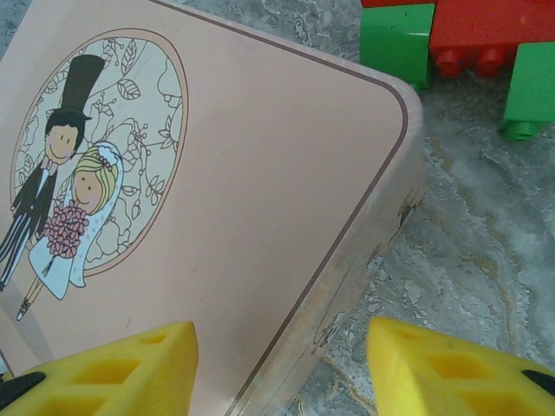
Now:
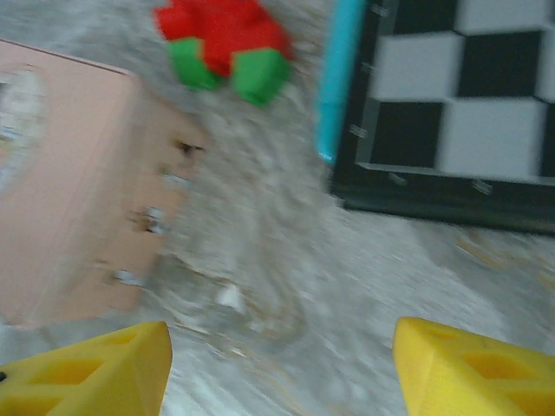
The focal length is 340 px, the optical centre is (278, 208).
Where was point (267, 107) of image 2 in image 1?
[528, 142]
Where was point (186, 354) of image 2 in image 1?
out of view
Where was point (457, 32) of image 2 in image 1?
out of view
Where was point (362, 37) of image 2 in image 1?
out of view
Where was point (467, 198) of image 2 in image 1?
out of view
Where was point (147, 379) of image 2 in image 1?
on the gripper
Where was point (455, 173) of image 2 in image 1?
out of view
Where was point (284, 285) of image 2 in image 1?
out of view
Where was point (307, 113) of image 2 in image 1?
out of view
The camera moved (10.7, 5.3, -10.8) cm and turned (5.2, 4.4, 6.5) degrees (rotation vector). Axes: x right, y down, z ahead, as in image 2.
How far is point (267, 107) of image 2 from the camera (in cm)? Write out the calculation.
In image 1: (528, 142)
Lens distortion: small
Without the rotation = (528, 142) rotated by (-5.2, -4.4, -6.5) degrees = (480, 151)
Disparity in x = 480 - 267 = 213 px
Pixels from centre = 480 - 278 = 202 px
Depth = (focal length · move right - pixels from centre · move ahead) / disparity = (340 · 10.7 - 202 · (-10.8)) / 213 = (3638 - (-2181.6)) / 213 = 5819.6 / 213 = 27.3 cm
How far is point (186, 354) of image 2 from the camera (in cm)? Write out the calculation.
In image 1: out of view, so can't triangulate
Estimated depth ≈ 25.2 cm
